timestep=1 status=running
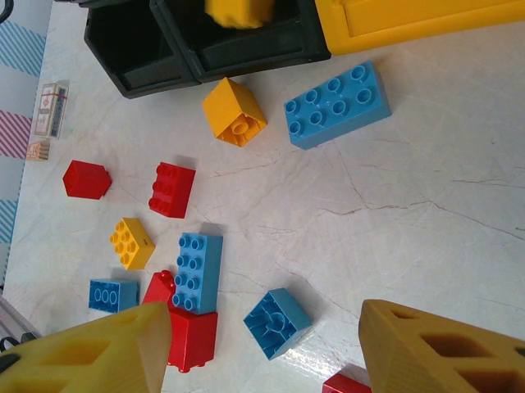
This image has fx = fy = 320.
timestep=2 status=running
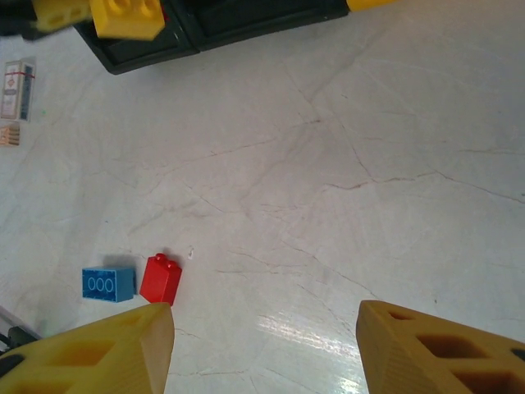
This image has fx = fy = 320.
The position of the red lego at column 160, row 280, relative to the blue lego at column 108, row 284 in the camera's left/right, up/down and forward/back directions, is 6 cm to the right, 1 cm up and 4 cm back.
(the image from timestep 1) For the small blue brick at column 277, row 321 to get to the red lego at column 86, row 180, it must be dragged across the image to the left.
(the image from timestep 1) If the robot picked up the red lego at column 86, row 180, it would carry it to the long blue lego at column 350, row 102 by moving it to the right in the frame.
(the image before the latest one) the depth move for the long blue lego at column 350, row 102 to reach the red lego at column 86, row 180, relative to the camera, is farther
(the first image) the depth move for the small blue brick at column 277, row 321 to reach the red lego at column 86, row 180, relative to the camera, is farther
